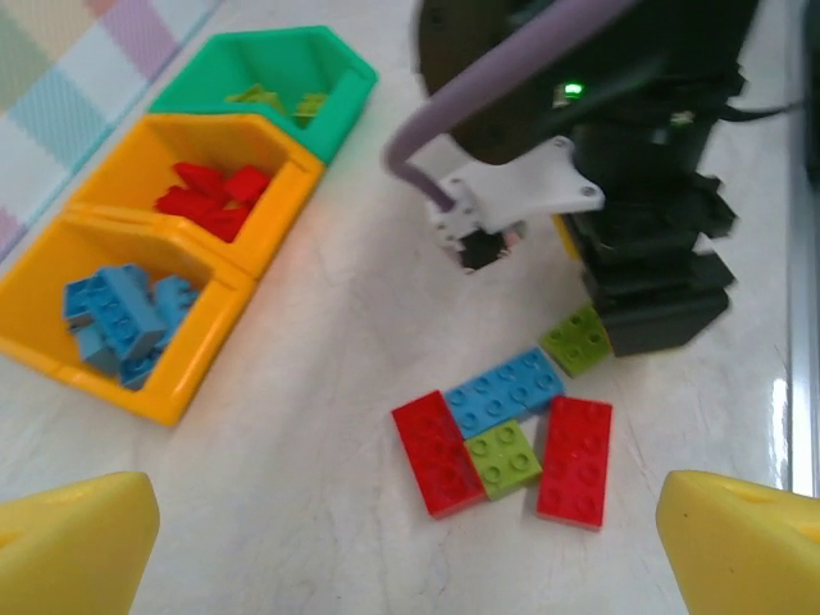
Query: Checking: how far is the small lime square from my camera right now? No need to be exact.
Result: 0.27 meters
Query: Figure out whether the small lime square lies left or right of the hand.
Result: right
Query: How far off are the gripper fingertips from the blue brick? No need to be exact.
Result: 0.21 meters
